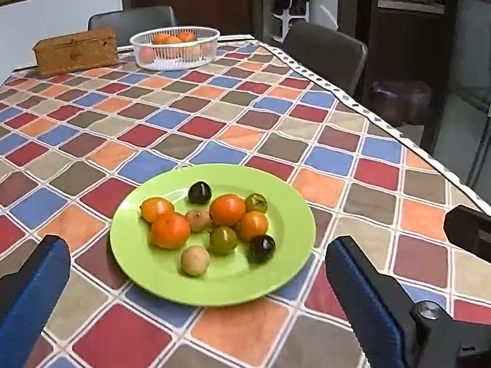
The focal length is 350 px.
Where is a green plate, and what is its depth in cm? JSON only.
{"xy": [230, 281], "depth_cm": 29.9}
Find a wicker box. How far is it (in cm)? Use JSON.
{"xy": [84, 50], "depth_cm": 95.2}
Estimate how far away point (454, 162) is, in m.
1.25
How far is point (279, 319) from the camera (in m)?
0.27
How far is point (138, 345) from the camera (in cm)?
25.4
